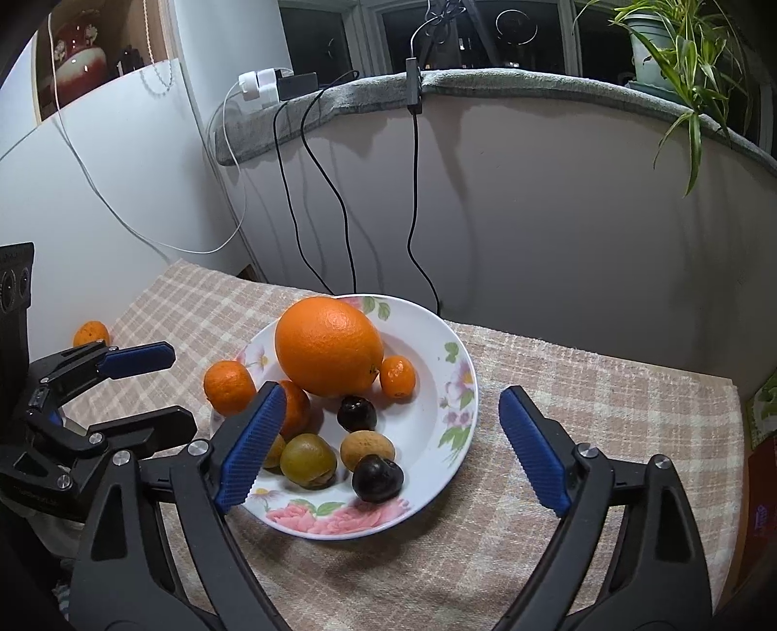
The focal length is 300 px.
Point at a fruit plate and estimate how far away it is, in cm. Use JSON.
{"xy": [430, 428], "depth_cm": 16.2}
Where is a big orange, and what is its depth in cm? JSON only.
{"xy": [328, 344], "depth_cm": 16.6}
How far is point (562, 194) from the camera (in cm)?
28.0
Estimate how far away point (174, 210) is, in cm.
43.8
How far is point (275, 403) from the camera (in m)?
0.101
